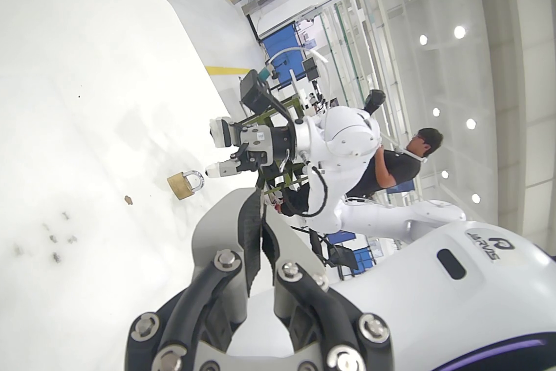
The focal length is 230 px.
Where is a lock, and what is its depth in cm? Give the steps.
Pixel: (184, 184)
Edge pixels: (181, 172), (193, 194)
Size in the image = √((193 - 181)² + (194 - 172)²) = 25 px
Real size ≈ 4.4 cm
Depth = focal length × real size / size in the image = 230 × 4.4 / 25 = 40.5 cm
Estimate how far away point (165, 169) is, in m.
0.418
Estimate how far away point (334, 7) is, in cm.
471.8
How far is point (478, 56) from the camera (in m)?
3.440
